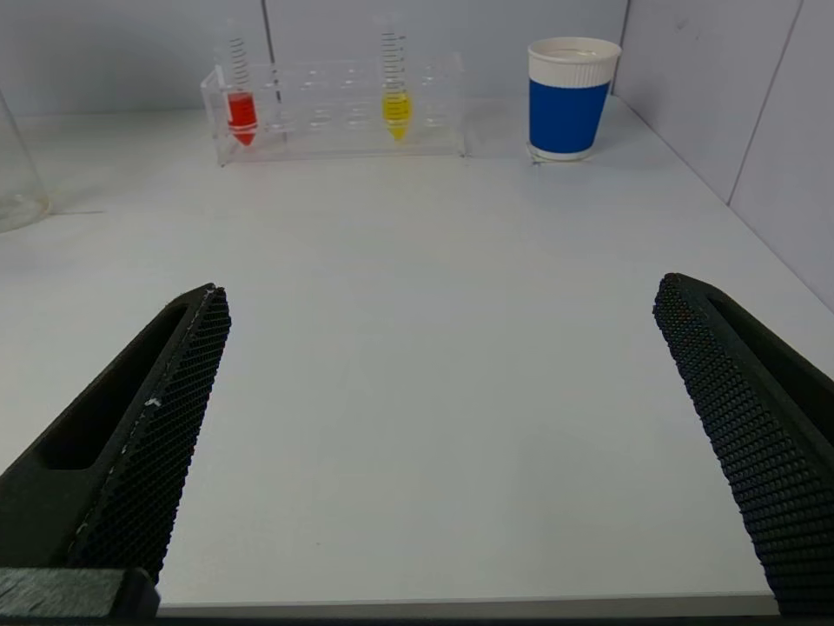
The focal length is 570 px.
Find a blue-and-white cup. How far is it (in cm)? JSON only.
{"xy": [573, 62], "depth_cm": 45.5}
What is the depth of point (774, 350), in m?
0.094
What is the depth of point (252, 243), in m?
0.425
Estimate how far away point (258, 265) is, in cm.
40.0
